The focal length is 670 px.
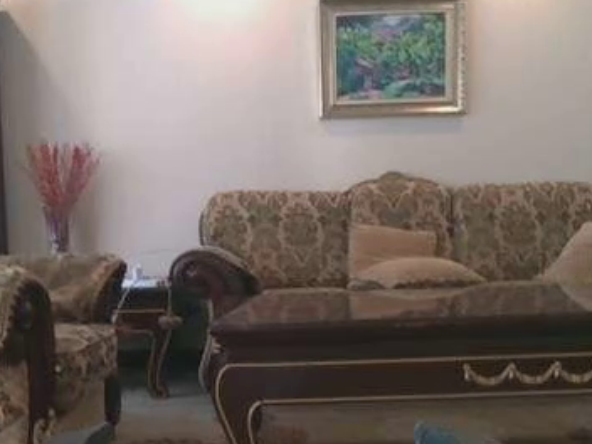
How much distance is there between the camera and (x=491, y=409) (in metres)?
2.677

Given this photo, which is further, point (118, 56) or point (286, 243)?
point (118, 56)

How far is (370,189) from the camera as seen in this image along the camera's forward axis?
142.24 inches

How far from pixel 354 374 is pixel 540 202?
2292 mm

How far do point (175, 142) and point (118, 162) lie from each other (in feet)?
1.131

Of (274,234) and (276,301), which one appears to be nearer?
(276,301)

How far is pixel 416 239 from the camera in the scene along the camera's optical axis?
136.23 inches

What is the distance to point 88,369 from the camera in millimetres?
1738

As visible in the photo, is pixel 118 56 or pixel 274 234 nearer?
pixel 274 234

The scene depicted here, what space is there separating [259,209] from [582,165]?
185.1cm

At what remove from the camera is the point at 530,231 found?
352.7cm

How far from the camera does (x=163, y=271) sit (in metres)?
3.708

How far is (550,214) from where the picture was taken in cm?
355.8

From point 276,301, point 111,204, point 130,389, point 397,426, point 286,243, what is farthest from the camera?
point 111,204

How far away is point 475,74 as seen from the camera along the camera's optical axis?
3.893 metres

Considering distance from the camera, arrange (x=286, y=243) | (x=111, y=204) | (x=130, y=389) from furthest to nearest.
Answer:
(x=111, y=204)
(x=286, y=243)
(x=130, y=389)

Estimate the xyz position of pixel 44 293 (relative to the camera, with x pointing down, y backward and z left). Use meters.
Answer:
(0.166, -1.498, 0.589)

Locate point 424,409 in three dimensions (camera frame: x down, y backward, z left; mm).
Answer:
(710, -2508, -484)

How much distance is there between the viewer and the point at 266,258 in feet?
11.240

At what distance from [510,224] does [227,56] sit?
1.773 meters

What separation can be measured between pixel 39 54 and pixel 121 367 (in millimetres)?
1824

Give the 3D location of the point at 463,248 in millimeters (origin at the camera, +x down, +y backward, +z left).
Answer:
(141, -3526, -856)

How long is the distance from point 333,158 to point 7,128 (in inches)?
73.26
